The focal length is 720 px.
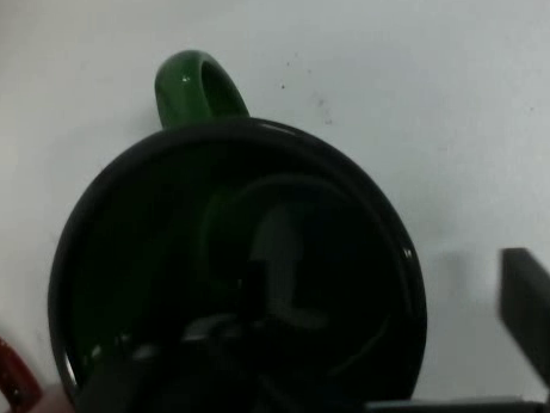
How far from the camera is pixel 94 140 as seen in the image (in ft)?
0.833

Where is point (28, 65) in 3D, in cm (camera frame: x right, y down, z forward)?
(-8.8, -5.1, 25.8)

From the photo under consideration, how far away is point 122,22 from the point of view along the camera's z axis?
0.823ft

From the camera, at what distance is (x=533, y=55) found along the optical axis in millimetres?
226

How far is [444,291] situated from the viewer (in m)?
0.233

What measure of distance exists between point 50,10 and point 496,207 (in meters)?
0.167

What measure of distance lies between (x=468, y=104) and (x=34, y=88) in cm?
15.0

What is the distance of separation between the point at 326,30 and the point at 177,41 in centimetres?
5.1

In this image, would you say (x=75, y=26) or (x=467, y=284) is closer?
(x=467, y=284)

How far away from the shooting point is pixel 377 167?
23.6 centimetres

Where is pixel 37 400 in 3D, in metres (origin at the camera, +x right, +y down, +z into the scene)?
(-0.077, 0.063, 0.236)

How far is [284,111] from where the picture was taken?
241 millimetres

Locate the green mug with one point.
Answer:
[243, 216]

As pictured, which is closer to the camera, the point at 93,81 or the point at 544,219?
the point at 544,219

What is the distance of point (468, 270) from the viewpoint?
23.1 centimetres

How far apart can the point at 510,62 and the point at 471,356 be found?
0.093 metres

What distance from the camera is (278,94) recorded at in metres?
0.241
